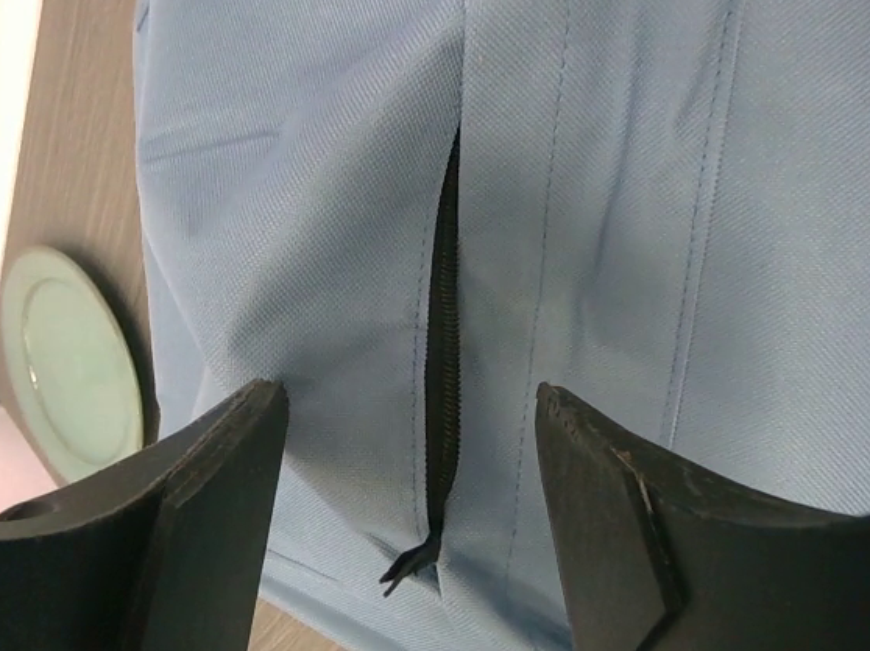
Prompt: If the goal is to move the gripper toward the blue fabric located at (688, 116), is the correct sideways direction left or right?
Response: right

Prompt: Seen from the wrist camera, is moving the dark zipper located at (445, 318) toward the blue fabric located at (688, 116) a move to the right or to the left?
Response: right

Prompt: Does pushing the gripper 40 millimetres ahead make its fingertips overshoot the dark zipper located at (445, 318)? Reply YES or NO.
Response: YES

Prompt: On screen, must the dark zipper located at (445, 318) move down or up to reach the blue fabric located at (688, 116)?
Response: up

